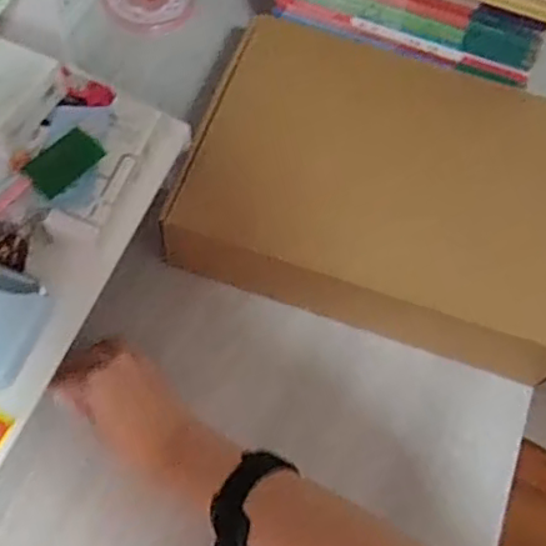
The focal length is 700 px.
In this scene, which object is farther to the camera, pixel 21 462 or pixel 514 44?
pixel 514 44

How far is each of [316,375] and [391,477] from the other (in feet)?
0.34

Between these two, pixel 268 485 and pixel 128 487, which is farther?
pixel 128 487

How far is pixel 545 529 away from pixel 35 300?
0.70 meters

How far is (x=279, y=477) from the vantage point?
1.471 feet

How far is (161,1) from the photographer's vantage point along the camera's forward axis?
0.80m

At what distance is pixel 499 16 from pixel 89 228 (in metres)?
0.42

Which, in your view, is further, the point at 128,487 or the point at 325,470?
the point at 325,470

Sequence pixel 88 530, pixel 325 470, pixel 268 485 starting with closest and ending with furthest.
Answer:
pixel 268 485 → pixel 88 530 → pixel 325 470

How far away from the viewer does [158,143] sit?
57.1cm

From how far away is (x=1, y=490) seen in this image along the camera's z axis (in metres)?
0.55

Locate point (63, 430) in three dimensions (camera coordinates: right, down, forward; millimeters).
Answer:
(-168, 125, 561)

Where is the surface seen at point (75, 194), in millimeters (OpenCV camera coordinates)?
(-149, -60, 522)

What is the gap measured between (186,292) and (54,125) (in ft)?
0.62

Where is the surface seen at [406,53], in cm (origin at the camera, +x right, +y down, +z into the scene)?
(13.4, -22.2, 70.0)

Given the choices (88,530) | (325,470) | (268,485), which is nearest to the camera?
(268,485)

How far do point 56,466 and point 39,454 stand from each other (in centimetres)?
1.7

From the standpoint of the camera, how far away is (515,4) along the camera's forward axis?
0.62 meters

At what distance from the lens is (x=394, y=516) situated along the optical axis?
59.7 centimetres

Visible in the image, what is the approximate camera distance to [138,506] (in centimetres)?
55.3

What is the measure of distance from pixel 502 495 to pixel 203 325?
0.29 meters

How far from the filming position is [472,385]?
24.34 inches

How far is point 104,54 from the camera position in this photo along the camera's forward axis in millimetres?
751
